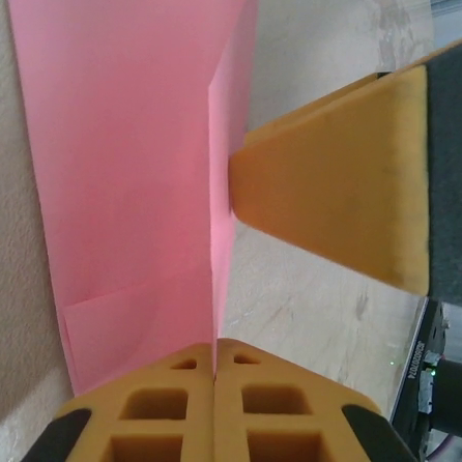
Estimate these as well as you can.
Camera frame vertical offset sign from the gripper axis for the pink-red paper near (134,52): up
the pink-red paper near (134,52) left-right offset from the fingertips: left 22 millimetres
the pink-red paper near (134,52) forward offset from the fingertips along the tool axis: 50 millimetres
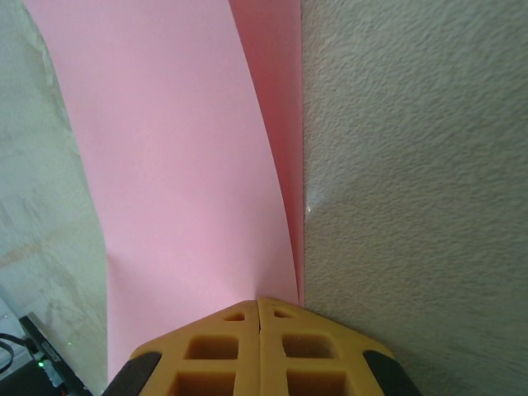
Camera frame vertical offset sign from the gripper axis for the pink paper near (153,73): up
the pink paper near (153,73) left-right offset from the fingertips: left 28 millimetres
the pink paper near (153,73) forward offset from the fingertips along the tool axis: 17 millimetres
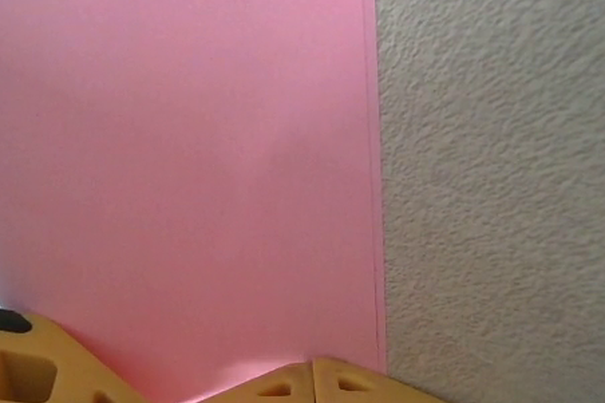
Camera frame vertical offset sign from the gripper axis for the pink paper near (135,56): up
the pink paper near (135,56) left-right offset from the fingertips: left 28 millimetres
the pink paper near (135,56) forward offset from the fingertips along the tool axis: 11 millimetres
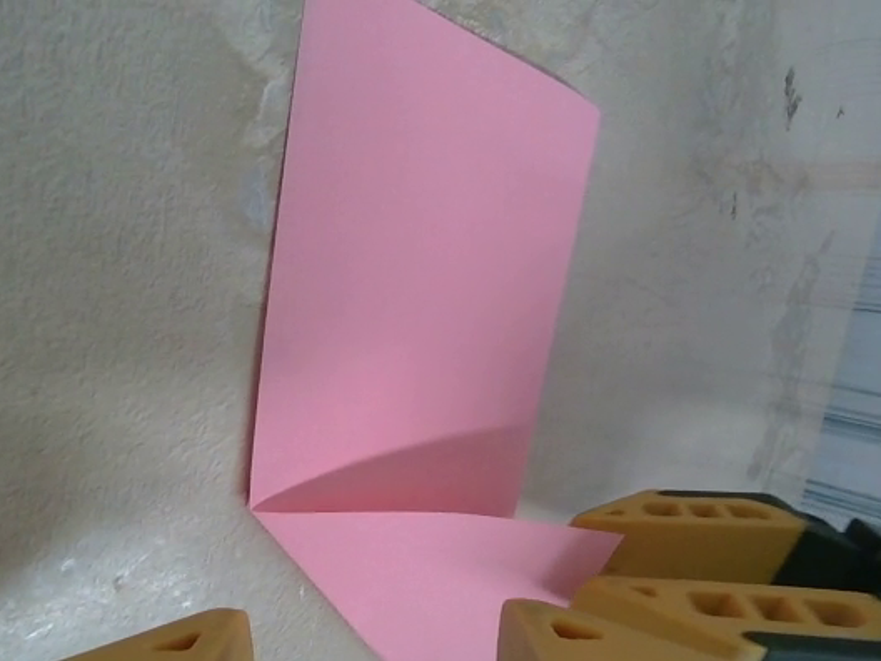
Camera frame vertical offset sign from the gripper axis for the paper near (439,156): up
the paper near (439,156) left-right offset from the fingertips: right 15 millimetres
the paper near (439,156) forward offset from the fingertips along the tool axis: 81 millimetres
